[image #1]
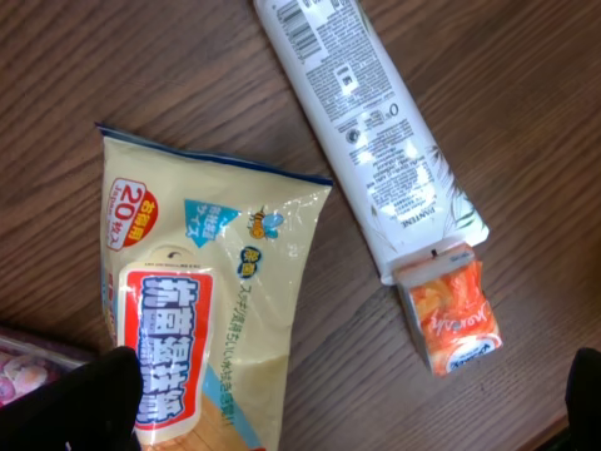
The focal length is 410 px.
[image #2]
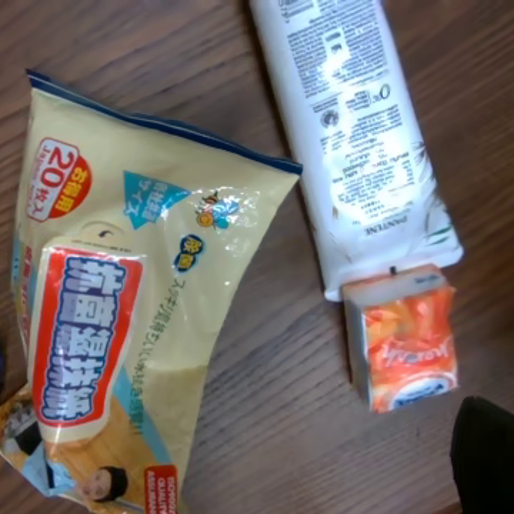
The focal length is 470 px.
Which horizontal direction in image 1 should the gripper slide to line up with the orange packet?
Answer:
Right
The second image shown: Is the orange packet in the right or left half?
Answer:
Right
